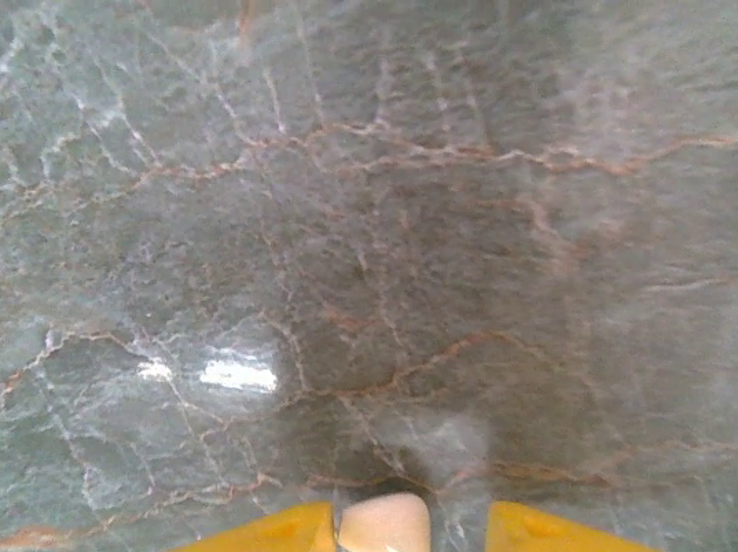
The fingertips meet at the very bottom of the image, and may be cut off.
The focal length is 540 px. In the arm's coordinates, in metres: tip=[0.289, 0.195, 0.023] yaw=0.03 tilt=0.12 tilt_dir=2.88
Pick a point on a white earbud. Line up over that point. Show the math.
White earbud: pixel (381, 536)
Where the gripper would land: (411, 525)
Error right in the image ≈ -0.005 m
Error up in the image ≈ -0.001 m
Image right, in the arm's axes = (cos(yaw), sin(yaw)) = (cos(0.03), sin(0.03)) = (1.000, 0.030)
Image up, in the arm's axes = (-sin(yaw), cos(yaw)) = (-0.030, 1.000)
Move = error right * image right + error up * image up = -0.005 * (1.000, 0.030) + (-0.001) * (-0.030, 1.000) = (-0.005, -0.001) m
Target = tip + move = (0.289, 0.195) + (-0.005, -0.001) = (0.284, 0.194) m
Distance to move = sqrt((-0.005)^2 + (-0.001)^2) = 0.005 m
Lined up before the move (within 0.02 m)? 0.005 < 0.02, so yes
